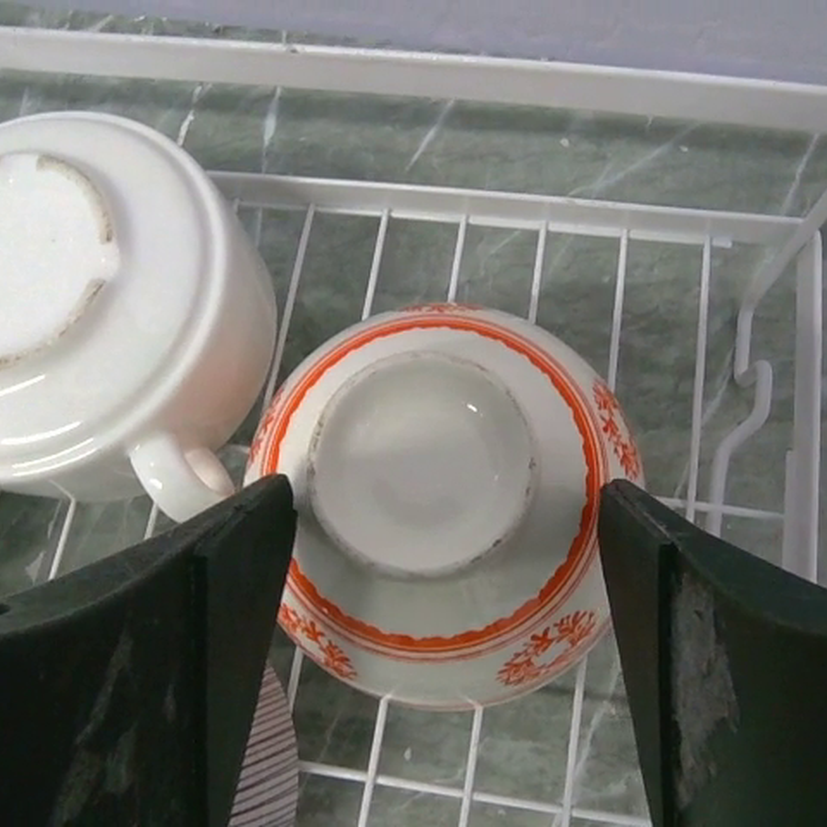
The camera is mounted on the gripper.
The separation between the fingertips and the red-marked bowl located at [424, 457] measures 1 cm.
